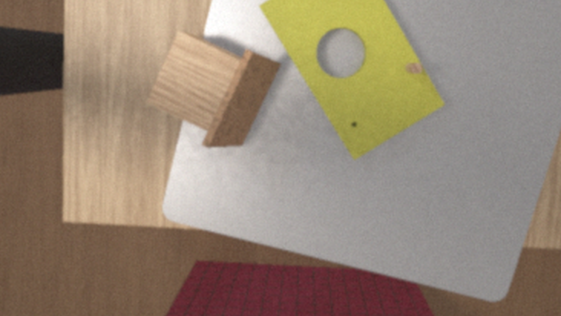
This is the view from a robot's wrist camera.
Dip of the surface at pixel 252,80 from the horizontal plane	73 degrees
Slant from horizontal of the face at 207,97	0 degrees
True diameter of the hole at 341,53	0.047 m
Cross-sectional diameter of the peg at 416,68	0.010 m
